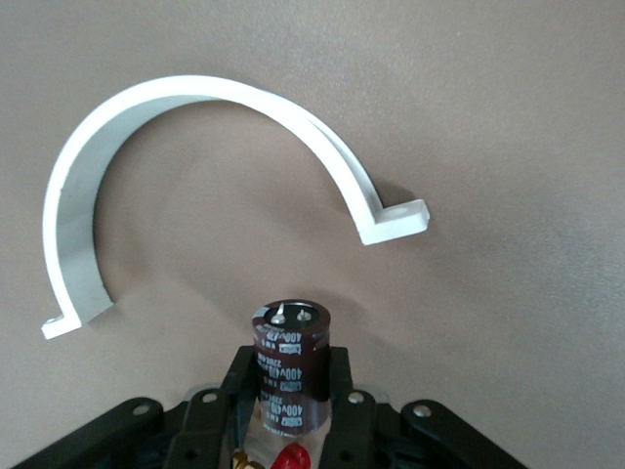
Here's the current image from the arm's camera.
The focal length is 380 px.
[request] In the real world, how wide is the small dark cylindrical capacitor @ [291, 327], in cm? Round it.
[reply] 3 centimeters
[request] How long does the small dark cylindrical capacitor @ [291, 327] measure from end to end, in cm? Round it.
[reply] 5 centimeters
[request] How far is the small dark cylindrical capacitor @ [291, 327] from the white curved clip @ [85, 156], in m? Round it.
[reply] 0.12 meters
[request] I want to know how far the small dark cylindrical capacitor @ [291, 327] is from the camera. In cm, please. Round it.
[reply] 15 centimeters
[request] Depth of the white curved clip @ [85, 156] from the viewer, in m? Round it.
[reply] 0.17 meters
